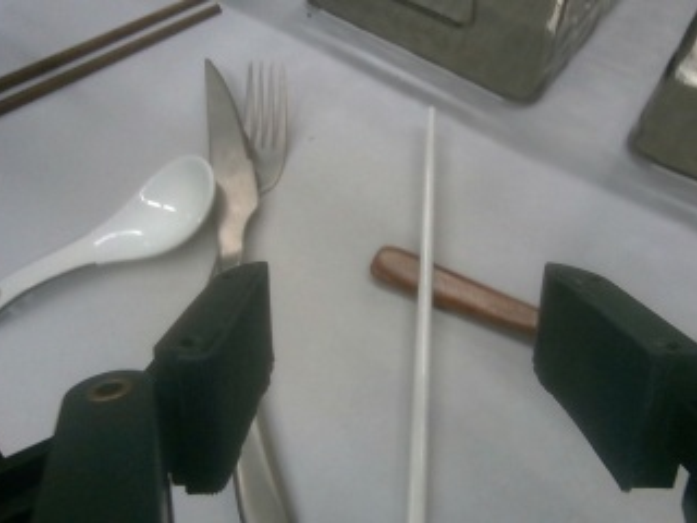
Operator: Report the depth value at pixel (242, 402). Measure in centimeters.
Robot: 8.0 cm
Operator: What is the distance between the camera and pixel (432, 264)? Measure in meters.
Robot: 0.197 m
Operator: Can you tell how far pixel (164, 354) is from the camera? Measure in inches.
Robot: 2.7 in
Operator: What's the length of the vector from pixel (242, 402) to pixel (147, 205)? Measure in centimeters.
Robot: 17.0 cm
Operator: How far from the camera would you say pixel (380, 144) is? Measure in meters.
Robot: 0.229 m
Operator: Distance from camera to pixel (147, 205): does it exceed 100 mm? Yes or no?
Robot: yes
